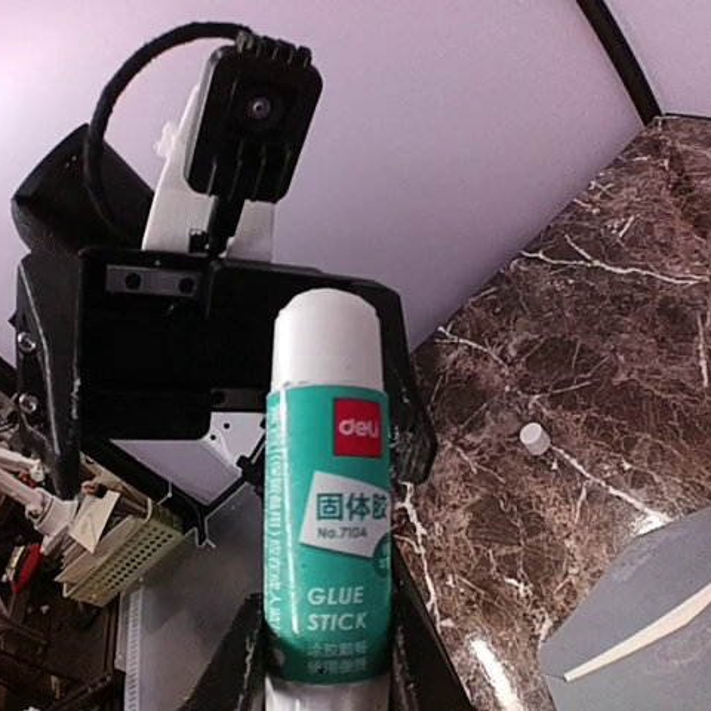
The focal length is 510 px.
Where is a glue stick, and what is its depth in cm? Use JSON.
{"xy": [328, 533], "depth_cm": 7.8}
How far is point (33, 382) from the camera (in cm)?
14.9
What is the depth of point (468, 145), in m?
0.64
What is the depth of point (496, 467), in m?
0.48
